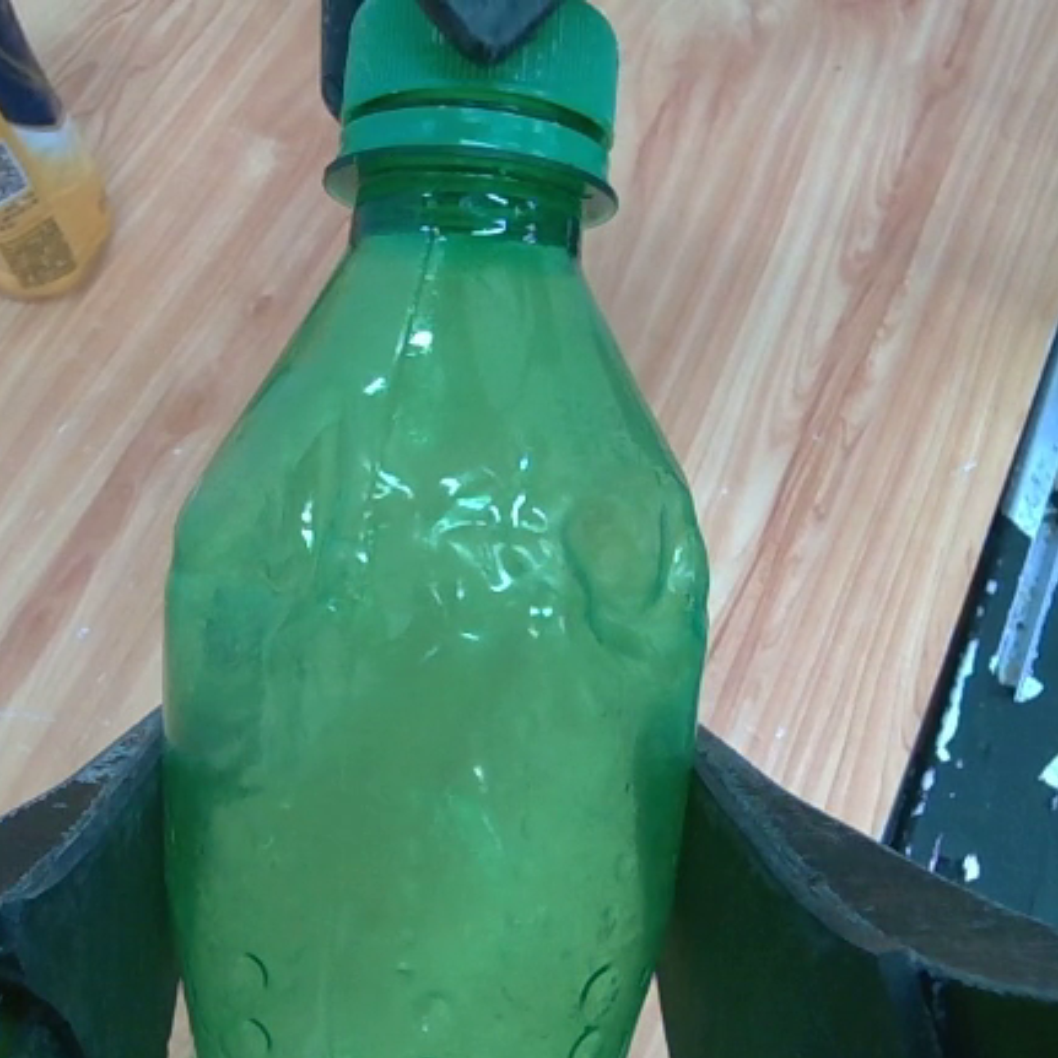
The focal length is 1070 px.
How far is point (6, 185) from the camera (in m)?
0.321
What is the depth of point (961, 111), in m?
0.416
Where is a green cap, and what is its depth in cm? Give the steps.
Location: (524, 109)
Opposite edges: (344, 88), (613, 112)
Span in pixels = sqrt((613 - 344)**2 + (112 - 88)**2) = 270 px
Real span ~ 2.7 cm
Depth = focal length * real span / span in pixels = 1070 * 2.7 / 270 = 10.7 cm
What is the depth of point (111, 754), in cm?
11.8
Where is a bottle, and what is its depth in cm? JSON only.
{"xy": [438, 578], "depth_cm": 9.7}
